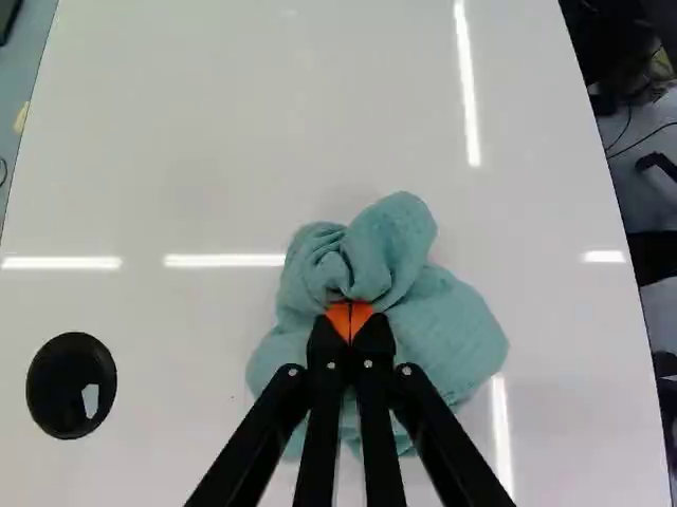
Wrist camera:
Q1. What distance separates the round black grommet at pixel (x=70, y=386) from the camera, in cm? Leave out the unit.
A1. 19.7

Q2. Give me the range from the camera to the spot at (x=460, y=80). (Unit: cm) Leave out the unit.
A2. 25.4

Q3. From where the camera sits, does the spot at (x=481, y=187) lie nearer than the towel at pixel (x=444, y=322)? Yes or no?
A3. No.

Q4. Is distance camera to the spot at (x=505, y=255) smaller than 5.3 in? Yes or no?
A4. No.

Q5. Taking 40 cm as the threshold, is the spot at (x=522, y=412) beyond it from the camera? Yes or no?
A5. No.

